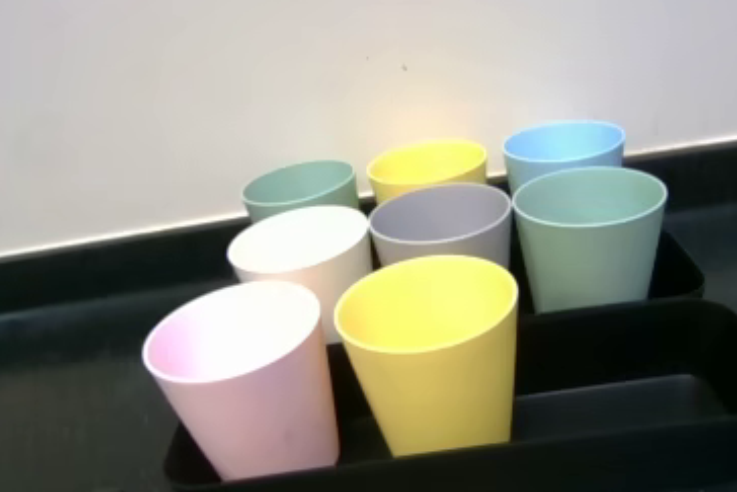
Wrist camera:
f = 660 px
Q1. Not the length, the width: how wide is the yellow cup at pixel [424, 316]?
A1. 6.7 centimetres

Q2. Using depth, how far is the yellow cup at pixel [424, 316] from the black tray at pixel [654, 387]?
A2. 12.4 centimetres

